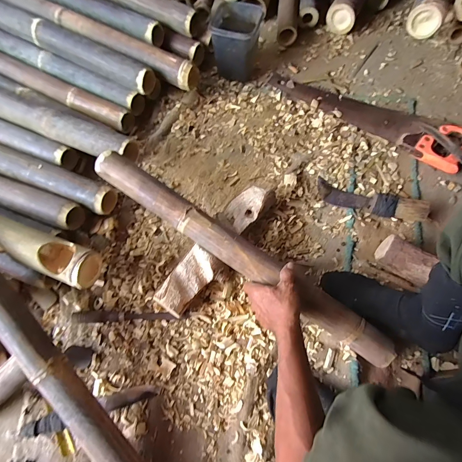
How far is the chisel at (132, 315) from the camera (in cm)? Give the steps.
Endpoints: (72, 316), (176, 317)
Physical size ≈ 21.8 cm
Size in pixels = √((176 - 72)² + (317 - 316)²) = 104 px
Focal length ≈ 300 px
Depth = focal length · physical size / size in pixels = 300 · 21.8 / 104 = 62.9 cm
